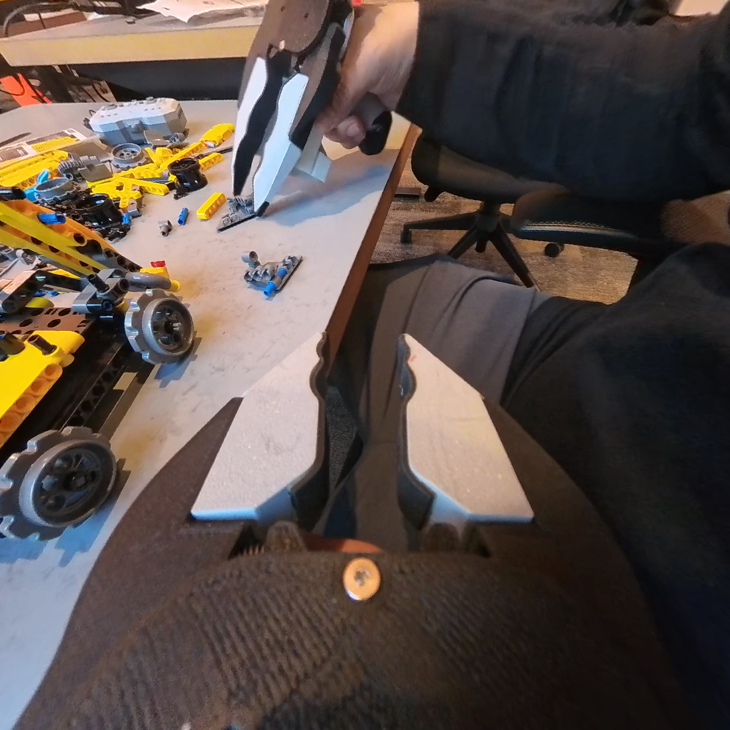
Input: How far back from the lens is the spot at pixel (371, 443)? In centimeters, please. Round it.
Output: Its depth is about 23 centimeters.
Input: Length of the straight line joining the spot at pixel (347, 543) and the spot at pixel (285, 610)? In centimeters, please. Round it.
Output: ~11 centimeters
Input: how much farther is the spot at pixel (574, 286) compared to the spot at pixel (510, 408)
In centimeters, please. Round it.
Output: I'd say 95 centimeters.
